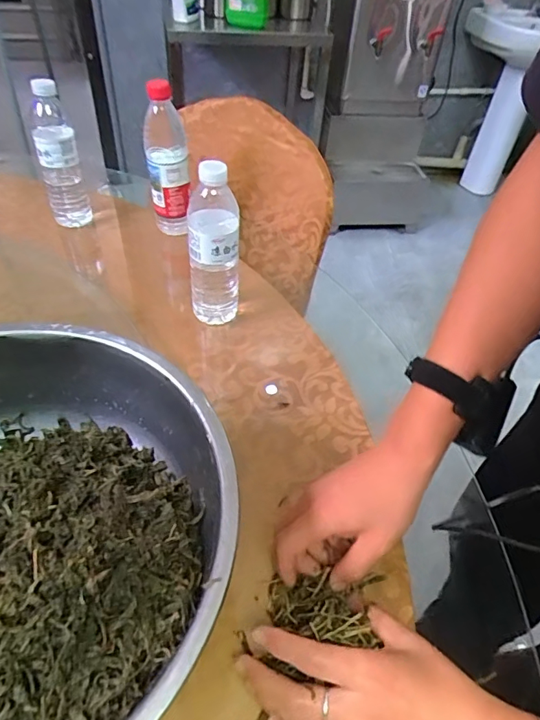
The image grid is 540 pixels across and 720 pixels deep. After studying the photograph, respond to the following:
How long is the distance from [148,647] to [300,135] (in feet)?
2.248

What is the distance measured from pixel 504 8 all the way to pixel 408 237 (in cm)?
95.9

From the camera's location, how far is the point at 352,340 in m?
1.782

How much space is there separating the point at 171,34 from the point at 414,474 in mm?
1741

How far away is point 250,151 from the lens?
30.39 inches

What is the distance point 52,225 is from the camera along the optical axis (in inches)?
32.60

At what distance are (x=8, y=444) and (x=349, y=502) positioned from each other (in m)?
0.320

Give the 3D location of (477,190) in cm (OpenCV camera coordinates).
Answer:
(107.4, -88.0, 246.1)

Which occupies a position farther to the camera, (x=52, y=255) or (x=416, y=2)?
(x=416, y=2)

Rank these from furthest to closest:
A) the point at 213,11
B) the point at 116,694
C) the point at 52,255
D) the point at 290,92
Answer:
the point at 290,92 → the point at 213,11 → the point at 52,255 → the point at 116,694

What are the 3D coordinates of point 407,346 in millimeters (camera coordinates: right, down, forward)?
(500, -48, 1727)

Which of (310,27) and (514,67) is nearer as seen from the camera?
(310,27)

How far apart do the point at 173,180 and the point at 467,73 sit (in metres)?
2.082

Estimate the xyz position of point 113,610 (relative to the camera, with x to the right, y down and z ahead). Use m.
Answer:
(-0.105, 0.168, 0.318)

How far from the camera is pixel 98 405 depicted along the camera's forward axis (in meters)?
0.467

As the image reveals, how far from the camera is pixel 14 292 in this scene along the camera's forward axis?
689mm

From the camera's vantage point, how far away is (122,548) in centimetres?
32.3

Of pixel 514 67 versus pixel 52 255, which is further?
pixel 514 67

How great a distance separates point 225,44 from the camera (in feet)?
5.361

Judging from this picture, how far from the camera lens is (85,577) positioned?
0.301 m

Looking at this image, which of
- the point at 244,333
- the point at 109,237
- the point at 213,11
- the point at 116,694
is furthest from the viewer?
the point at 213,11

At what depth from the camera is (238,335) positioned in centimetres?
65.6

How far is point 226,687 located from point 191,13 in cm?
183.3
